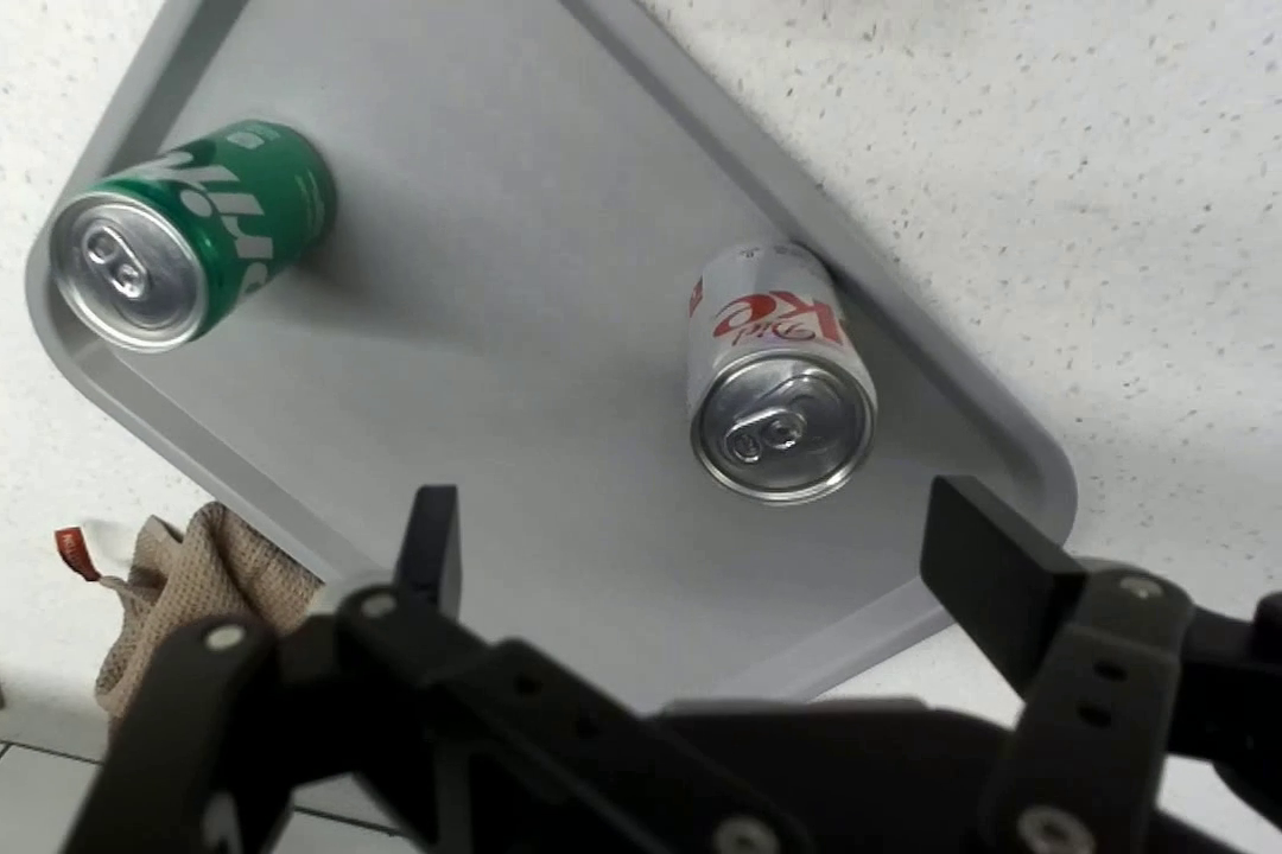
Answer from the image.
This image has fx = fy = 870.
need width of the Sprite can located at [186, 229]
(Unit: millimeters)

Probably around 51 mm.

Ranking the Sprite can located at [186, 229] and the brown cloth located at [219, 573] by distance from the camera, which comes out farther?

It's the brown cloth.

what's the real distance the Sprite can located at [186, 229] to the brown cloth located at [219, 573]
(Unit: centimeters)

Estimated: 21.5 cm.

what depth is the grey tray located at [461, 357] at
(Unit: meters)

I'd estimate 0.381 m.

